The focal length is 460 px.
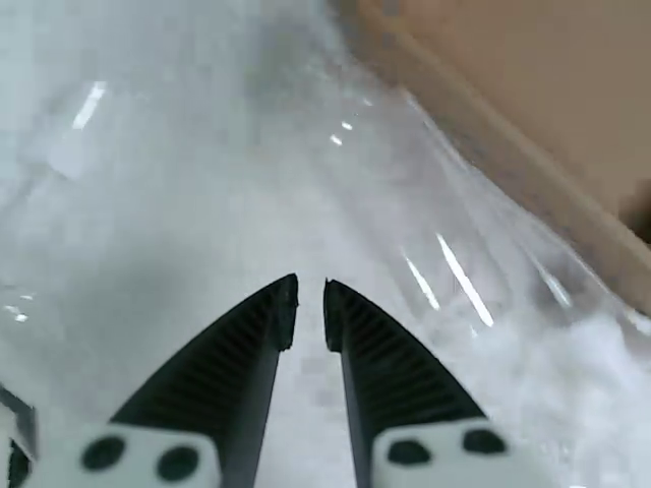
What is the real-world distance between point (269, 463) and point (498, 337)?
11.4 cm

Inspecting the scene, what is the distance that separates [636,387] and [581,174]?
96mm

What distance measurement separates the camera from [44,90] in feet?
0.63

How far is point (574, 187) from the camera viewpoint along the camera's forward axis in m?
0.19

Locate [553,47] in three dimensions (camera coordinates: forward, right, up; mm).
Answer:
(193, 92, 83)

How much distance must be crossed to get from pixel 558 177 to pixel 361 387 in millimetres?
142

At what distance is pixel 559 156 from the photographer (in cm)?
19.6

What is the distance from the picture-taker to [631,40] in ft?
0.63

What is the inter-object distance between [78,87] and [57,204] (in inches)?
1.96

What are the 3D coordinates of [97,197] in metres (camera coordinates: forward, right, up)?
(0.195, -0.100, 0.020)

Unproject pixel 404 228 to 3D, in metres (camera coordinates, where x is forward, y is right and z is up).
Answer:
(0.196, 0.030, 0.007)

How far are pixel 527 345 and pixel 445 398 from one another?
125 millimetres

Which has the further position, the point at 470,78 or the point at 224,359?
the point at 470,78

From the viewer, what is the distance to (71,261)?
0.646ft

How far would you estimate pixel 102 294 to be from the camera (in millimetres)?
198

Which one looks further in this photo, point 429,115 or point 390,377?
point 429,115

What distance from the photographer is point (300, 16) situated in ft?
0.62

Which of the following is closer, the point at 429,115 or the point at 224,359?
the point at 224,359

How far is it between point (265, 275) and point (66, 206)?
0.292 ft

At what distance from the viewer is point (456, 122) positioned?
0.19m

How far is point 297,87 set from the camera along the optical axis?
19.2 cm
